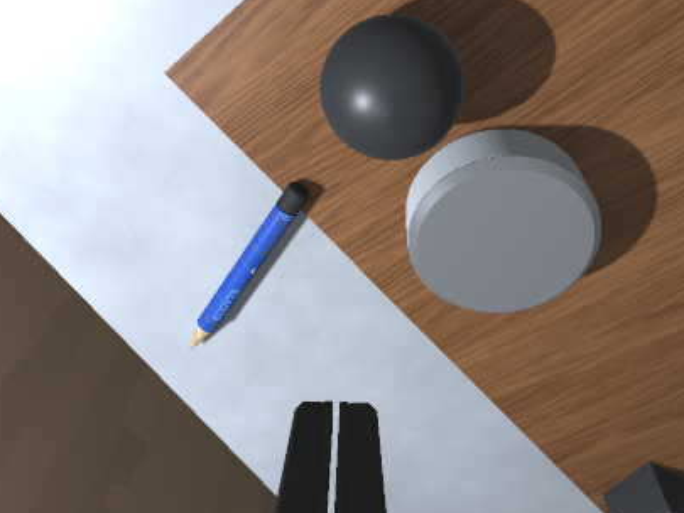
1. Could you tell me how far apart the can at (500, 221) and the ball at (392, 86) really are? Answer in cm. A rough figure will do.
9 cm
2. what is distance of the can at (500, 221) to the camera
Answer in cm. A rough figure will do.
26 cm
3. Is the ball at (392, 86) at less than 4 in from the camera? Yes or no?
no
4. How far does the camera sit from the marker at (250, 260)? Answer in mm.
310 mm
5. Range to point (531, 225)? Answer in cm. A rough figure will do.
26 cm
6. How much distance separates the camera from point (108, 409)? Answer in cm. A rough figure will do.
72 cm
